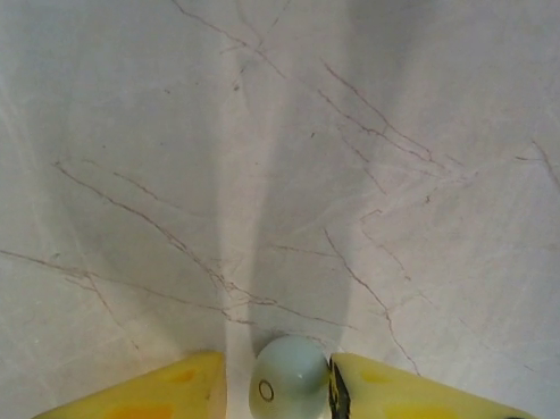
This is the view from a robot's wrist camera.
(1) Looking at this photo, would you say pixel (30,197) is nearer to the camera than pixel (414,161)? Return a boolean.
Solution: True
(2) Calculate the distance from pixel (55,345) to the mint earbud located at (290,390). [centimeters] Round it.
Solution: 4 cm
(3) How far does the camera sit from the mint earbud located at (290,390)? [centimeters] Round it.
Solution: 8 cm
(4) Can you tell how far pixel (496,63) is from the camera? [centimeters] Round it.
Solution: 9 cm
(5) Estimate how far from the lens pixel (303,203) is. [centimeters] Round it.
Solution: 9 cm
